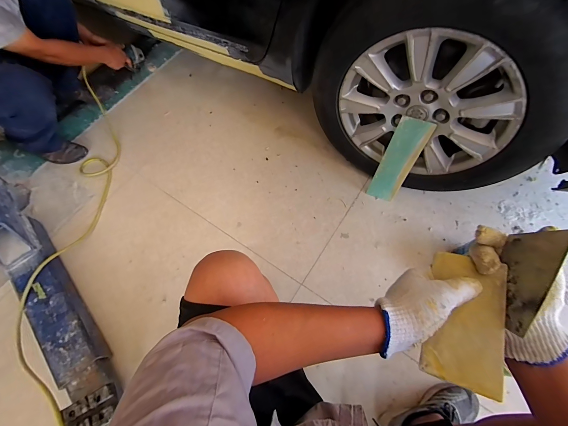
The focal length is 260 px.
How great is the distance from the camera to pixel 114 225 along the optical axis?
0.98 metres

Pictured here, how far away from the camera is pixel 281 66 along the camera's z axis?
0.83 m

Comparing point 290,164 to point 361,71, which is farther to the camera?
point 290,164

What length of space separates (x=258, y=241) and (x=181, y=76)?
94.8 centimetres

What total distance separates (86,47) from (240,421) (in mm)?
1328

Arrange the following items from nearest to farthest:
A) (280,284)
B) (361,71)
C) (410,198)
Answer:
(361,71)
(280,284)
(410,198)

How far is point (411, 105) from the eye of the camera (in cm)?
75.1

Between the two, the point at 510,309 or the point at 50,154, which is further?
the point at 50,154

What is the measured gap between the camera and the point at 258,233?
0.97 metres

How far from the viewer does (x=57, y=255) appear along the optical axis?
2.976 feet

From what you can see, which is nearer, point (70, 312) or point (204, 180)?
point (70, 312)

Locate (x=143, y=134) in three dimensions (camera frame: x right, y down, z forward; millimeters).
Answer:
(-606, -342, 1138)

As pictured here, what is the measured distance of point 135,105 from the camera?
1213 mm

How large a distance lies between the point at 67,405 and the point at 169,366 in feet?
2.34

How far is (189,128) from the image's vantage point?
1166mm

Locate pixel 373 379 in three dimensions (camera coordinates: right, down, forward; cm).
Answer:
(26.6, 49.2, 77.7)

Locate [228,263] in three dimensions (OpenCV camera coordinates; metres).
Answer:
(-0.084, 0.075, 0.396)

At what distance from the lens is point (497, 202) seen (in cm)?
103.3

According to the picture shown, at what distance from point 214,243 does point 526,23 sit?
94.8 centimetres

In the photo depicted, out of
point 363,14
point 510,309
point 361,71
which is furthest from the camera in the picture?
point 361,71

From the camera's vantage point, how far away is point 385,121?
0.84 meters

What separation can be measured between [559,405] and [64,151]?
60.10 inches

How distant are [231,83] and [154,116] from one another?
0.39 meters
